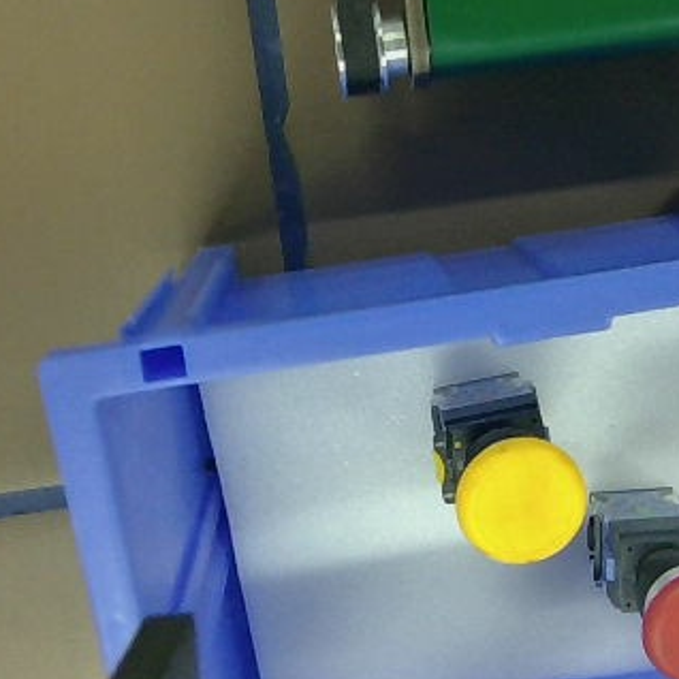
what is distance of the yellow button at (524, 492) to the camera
Looks like 30.0 centimetres.
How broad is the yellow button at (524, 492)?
Roughly 4.0 centimetres.
